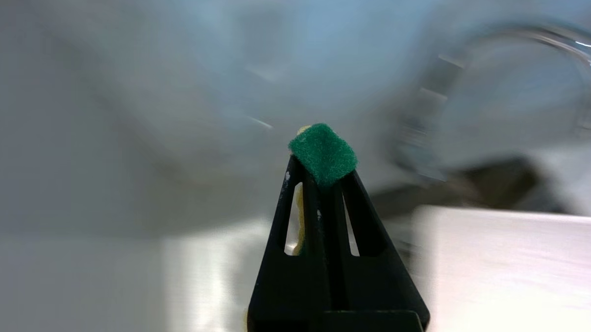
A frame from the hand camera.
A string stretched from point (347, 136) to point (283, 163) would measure 13.4 centimetres.
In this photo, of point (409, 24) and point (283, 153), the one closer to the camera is point (409, 24).
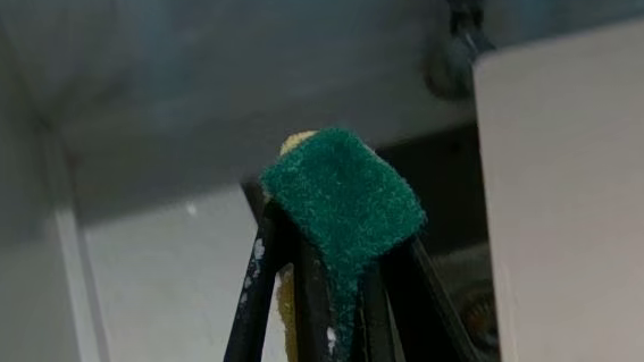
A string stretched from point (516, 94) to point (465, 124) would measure 27.5 centimetres.
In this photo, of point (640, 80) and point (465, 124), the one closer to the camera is point (640, 80).
